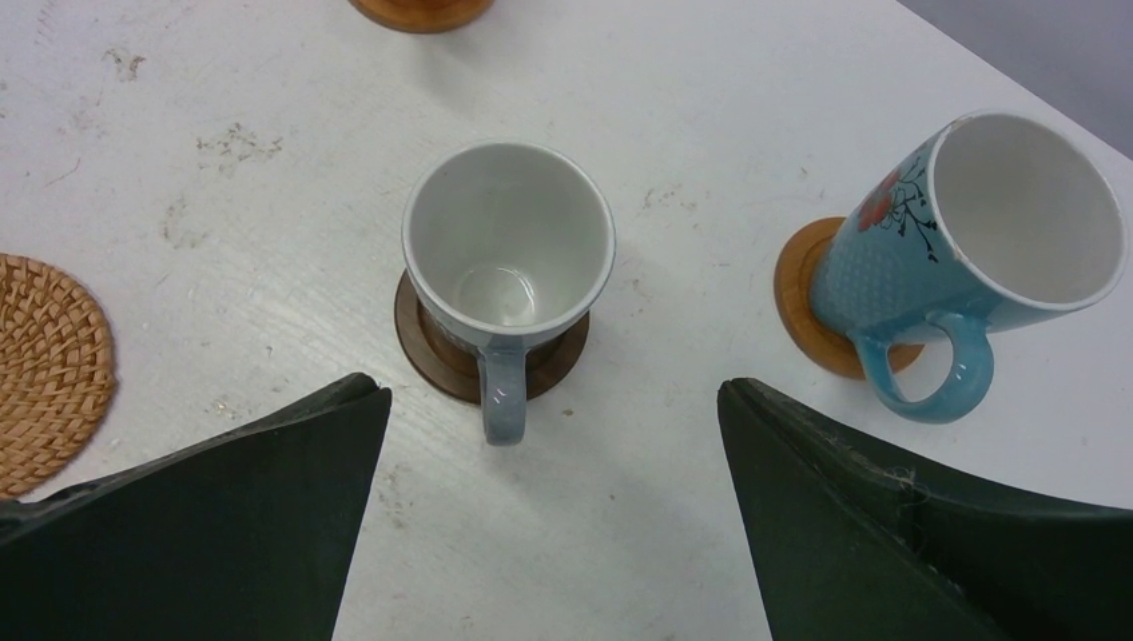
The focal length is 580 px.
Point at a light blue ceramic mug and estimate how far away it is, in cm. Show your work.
Location: (922, 257)
Edges: (892, 171), (1023, 324)
Size in the image = √((1023 − 892)² + (324 − 171)²) = 201 px
Real size ≈ 7.3 cm
Depth = focal length × real size / size in the image = 580 × 7.3 / 201 = 21.1 cm
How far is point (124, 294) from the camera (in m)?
0.248
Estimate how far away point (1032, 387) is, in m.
0.316
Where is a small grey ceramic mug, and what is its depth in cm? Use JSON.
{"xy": [509, 221], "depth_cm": 23.7}
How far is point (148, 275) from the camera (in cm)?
25.2
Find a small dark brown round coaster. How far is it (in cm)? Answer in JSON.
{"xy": [442, 361], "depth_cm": 25.8}
